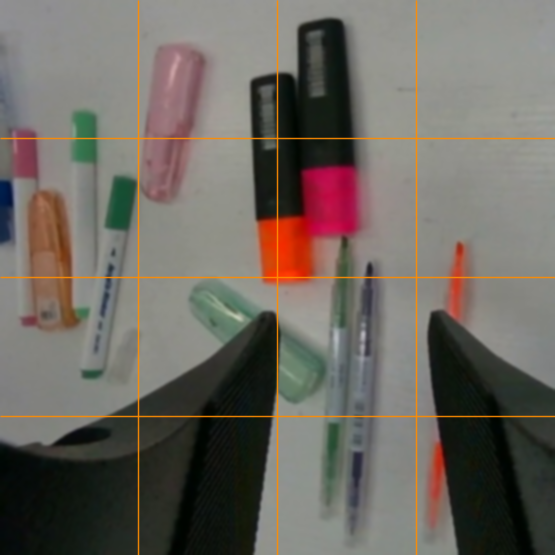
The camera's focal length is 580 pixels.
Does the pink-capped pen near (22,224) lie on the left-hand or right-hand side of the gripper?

left

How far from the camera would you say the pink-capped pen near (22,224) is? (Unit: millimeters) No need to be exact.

355 millimeters

